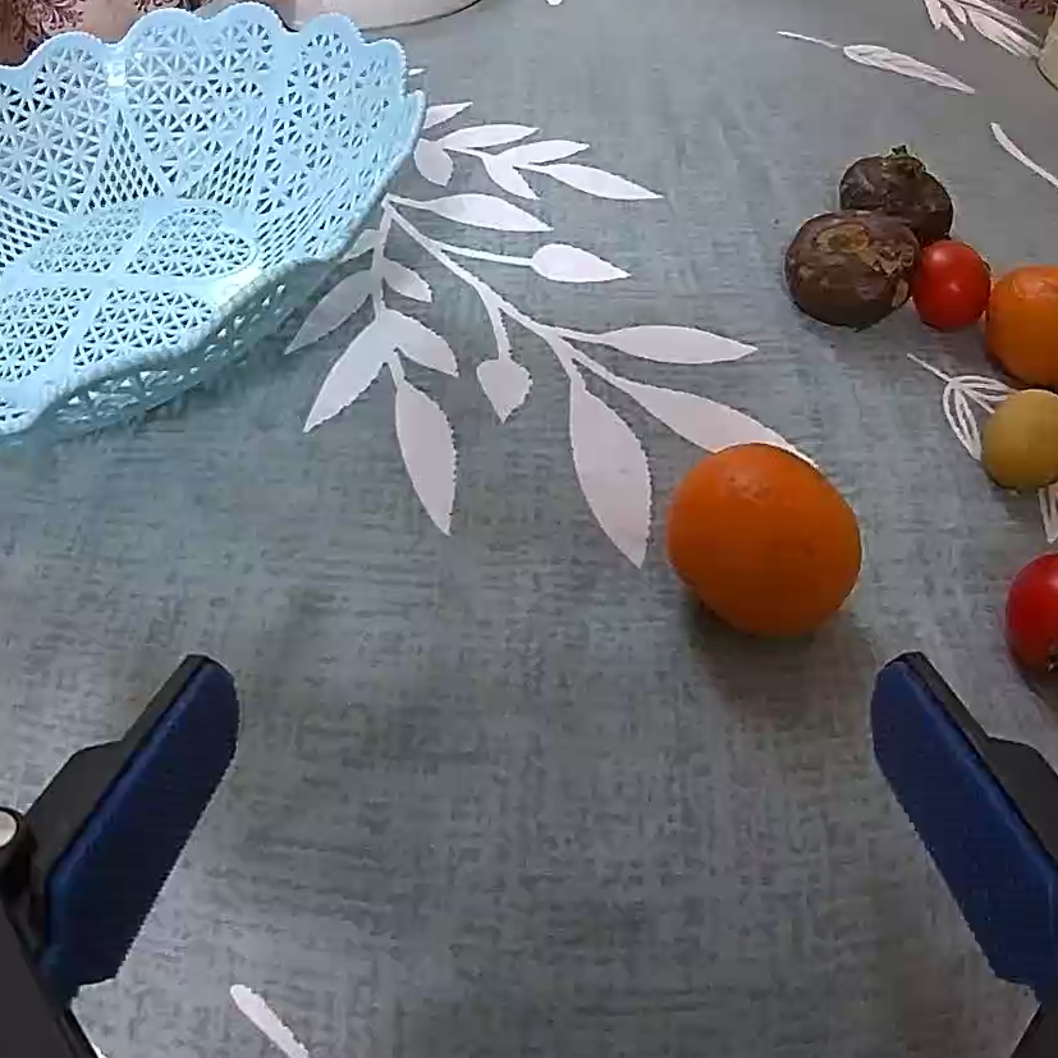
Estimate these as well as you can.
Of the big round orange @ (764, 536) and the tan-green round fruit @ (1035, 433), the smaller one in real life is the tan-green round fruit.
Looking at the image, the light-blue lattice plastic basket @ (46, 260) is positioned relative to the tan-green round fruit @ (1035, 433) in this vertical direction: up.
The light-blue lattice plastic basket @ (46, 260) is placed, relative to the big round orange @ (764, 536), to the left in this shot.
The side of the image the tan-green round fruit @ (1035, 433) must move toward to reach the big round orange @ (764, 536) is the left.
